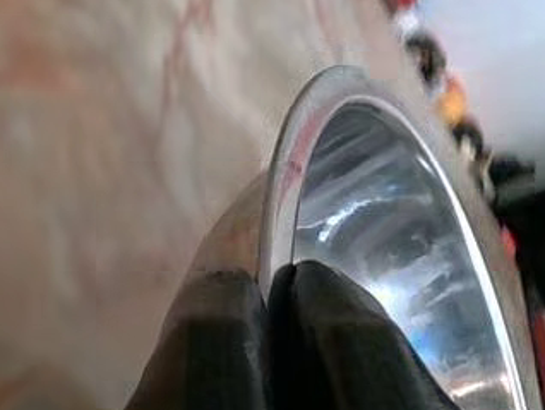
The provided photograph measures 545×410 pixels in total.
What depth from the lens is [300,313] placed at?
8.1 centimetres

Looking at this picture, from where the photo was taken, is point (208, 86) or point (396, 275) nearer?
point (396, 275)

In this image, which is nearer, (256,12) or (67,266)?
(67,266)

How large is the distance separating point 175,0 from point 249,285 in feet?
0.901

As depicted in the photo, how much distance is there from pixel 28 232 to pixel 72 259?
0.057 feet

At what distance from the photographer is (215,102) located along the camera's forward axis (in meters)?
0.329

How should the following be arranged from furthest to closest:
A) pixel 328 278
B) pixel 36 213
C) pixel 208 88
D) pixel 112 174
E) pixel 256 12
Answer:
pixel 256 12
pixel 208 88
pixel 112 174
pixel 36 213
pixel 328 278

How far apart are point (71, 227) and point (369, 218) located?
8.8 cm

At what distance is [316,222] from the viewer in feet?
0.614

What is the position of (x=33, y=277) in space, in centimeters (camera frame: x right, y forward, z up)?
(-6.5, 18.5, -2.0)

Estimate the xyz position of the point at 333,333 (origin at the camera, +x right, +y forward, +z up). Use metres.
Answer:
(0.006, 0.074, -0.014)

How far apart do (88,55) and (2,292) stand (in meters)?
0.111

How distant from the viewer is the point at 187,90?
1.018 feet

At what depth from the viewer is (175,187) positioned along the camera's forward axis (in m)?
0.269

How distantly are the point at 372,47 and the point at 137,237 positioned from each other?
1.581 ft

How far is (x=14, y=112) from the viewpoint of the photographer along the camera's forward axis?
20.5 centimetres

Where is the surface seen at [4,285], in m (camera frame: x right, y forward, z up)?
(-0.070, 0.175, -0.021)

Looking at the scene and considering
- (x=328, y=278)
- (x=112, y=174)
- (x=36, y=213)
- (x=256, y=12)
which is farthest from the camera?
(x=256, y=12)

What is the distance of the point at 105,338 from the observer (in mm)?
199

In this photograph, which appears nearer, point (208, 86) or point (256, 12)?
point (208, 86)

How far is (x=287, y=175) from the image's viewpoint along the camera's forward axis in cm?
11.4

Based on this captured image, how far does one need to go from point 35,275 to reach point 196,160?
117 mm

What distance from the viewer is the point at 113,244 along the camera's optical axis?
0.221 meters
